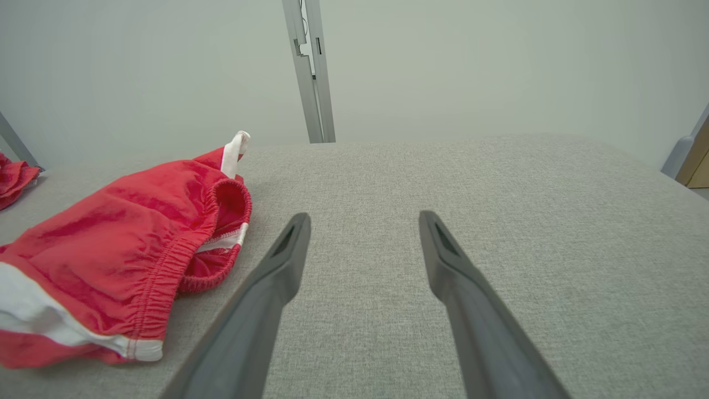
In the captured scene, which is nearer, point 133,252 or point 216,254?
point 133,252

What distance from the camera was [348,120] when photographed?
2.402ft

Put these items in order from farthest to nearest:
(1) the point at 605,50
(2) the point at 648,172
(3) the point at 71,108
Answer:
1. (3) the point at 71,108
2. (1) the point at 605,50
3. (2) the point at 648,172

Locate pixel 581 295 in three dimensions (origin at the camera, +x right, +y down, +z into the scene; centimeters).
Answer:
(16.2, 6.8, 18.9)

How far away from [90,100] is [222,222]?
0.856m

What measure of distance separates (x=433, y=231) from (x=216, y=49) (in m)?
0.757

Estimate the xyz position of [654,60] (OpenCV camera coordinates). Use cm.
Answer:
(69.4, -32.0, 58.5)

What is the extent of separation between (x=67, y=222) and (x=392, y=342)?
0.249 metres

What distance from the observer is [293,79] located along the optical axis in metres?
0.678

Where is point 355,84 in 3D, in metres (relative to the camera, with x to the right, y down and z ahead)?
(0.004, -0.285, 0.677)

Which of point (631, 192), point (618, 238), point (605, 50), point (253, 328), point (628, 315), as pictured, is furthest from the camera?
point (605, 50)

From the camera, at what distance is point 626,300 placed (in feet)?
0.598

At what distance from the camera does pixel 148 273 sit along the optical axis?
0.166 meters

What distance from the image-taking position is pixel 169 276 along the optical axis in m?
0.170

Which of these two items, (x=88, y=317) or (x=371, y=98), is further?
(x=371, y=98)

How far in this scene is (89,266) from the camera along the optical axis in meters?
0.159

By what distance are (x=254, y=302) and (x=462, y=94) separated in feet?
2.384

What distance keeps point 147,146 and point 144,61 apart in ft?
0.826

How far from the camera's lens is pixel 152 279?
0.165 m

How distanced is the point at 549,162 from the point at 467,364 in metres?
0.367

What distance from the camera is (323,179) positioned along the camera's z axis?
13.17 inches

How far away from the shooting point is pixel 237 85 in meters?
0.694

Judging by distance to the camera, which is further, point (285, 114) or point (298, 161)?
point (285, 114)
